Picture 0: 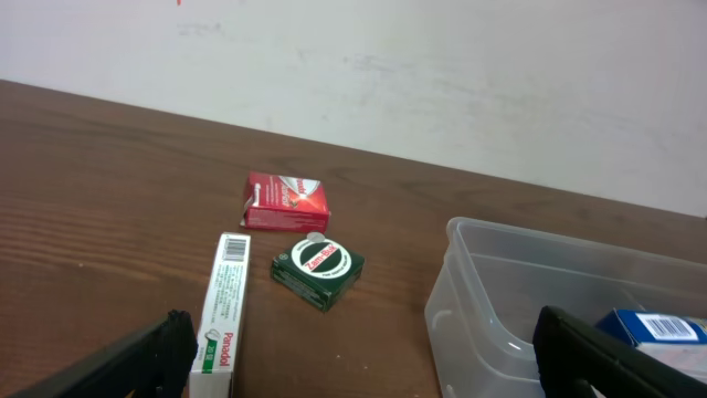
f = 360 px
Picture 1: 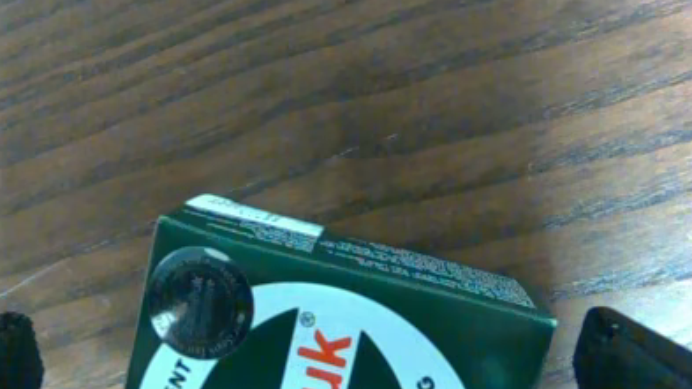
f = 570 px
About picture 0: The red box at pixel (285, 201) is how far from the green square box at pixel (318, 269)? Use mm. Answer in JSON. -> {"answer_mm": 98}
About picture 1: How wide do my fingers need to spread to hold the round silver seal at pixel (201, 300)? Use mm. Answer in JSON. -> {"answer_mm": 18}
